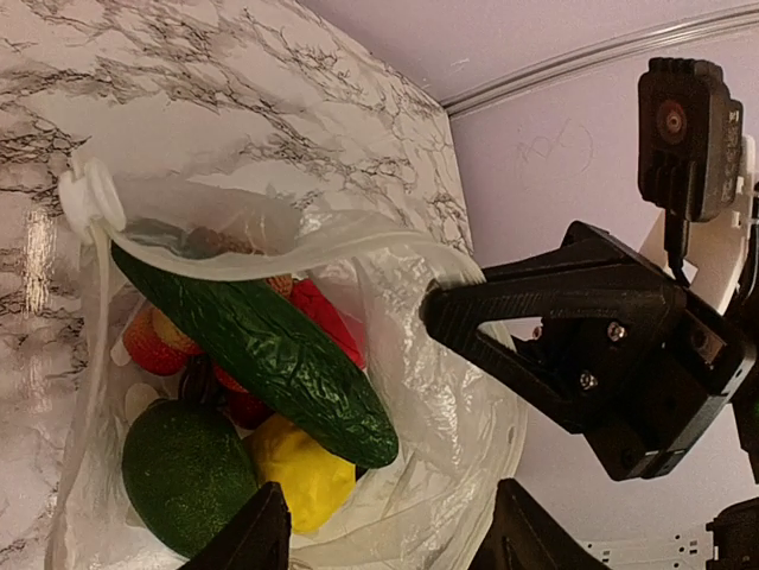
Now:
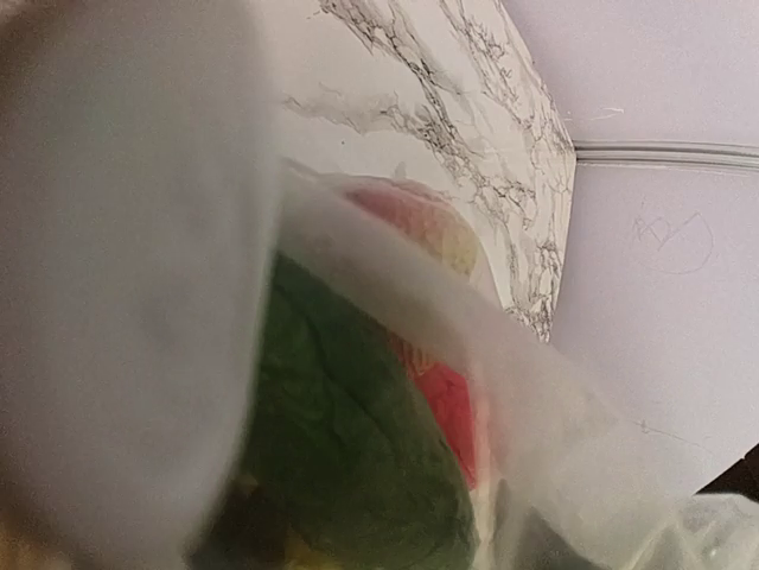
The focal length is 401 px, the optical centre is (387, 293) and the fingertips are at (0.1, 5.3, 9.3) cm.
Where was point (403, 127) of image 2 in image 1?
[262, 156]
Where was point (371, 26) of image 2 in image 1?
[212, 94]
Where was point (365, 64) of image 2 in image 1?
[216, 123]
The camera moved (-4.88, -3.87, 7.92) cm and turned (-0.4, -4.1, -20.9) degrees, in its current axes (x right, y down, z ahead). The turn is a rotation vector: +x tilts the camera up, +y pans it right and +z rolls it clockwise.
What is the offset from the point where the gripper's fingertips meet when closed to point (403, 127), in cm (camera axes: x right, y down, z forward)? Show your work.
Same point in image 1: (262, 156)
Lens distortion: too large to triangulate
Estimated depth ≈ 25.9 cm
Right of the camera ≈ 1.2 cm
Down from the camera ≈ -11.3 cm
Offset = (right, down, depth) - fingertips = (1.2, -11.3, 25.9) - (0.1, 5.3, 9.3) = (1.1, -16.6, 16.6) cm
Between the fingers? no
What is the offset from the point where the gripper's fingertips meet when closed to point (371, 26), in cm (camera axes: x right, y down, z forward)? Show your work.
Same point in image 1: (212, 94)
Lens distortion: too large to triangulate
Estimated depth ≈ 22.2 cm
Right of the camera ≈ -1.0 cm
Down from the camera ≈ -17.4 cm
Offset = (right, down, depth) - fingertips = (-1.0, -17.4, 22.2) - (0.1, 5.3, 9.3) = (-1.1, -22.7, 12.9) cm
Between the fingers? no
